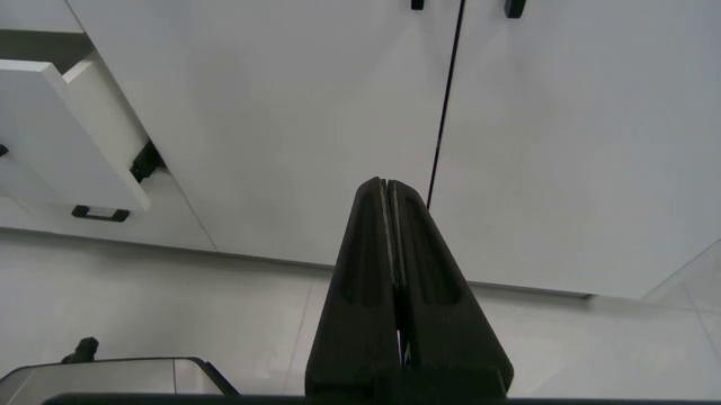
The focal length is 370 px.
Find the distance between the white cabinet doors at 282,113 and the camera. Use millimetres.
459 millimetres
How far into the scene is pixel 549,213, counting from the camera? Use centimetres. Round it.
57 centimetres
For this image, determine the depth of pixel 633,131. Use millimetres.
434 millimetres
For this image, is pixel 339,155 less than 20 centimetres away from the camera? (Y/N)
N
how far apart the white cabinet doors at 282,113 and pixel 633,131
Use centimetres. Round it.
42 centimetres
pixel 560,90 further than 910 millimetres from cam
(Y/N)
N
